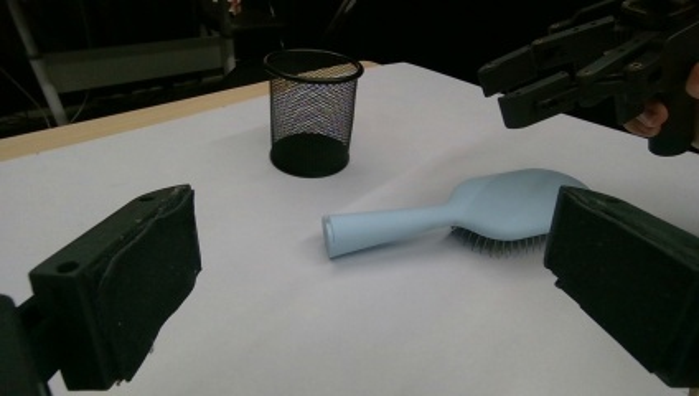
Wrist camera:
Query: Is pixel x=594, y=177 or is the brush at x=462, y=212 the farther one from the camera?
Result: Pixel x=594, y=177.
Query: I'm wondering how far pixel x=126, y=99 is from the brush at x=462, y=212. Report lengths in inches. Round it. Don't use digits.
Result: Eighty-five inches.
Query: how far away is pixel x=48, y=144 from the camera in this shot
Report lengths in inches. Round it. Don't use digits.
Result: Fifteen inches.
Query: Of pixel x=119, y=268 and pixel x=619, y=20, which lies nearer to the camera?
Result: Pixel x=119, y=268.
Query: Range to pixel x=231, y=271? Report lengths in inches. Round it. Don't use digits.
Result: Ten inches.
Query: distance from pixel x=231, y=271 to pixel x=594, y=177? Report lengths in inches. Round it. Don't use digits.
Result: Sixteen inches.
